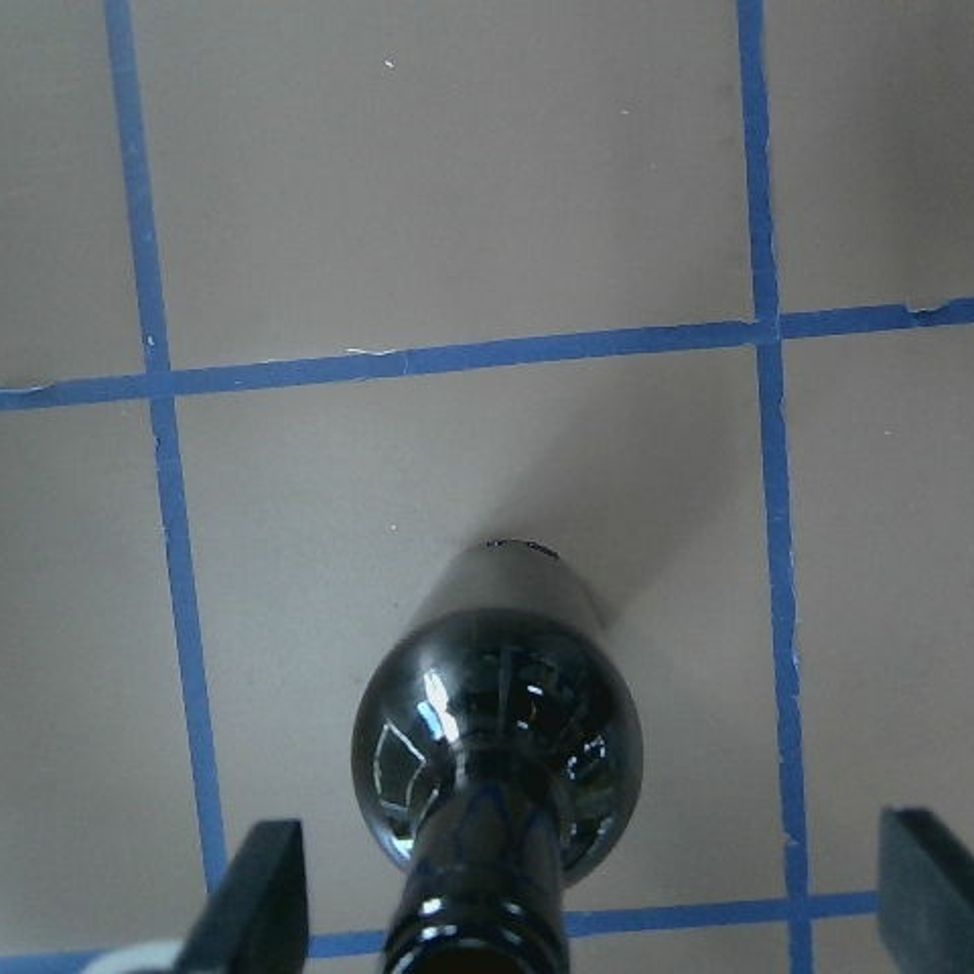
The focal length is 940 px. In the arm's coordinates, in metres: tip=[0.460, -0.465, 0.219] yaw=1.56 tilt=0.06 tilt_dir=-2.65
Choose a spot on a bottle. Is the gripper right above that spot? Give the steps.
Bottle: pixel (502, 753)
Where the gripper would land: (576, 732)
Offset right in the image ~ -0.016 m
Offset up in the image ~ -0.001 m
Image right, in the arm's axes = (cos(yaw), sin(yaw)) = (cos(1.56), sin(1.56)) = (0.011, 1.000)
Image up, in the arm's axes = (-sin(yaw), cos(yaw)) = (-1.000, 0.011)
Move = offset right * image right + offset up * image up = -0.016 * (0.011, 1.000) + (-0.001) * (-1.000, 0.011) = (0.001, -0.016) m
Target = tip + move = (0.460, -0.465) + (0.001, -0.016) = (0.461, -0.481) m
Length of the move = sqrt(0.001**2 + (-0.016)**2) = 0.016 m
Lined up (within 0.02 m)? 0.016 < 0.02, so yes
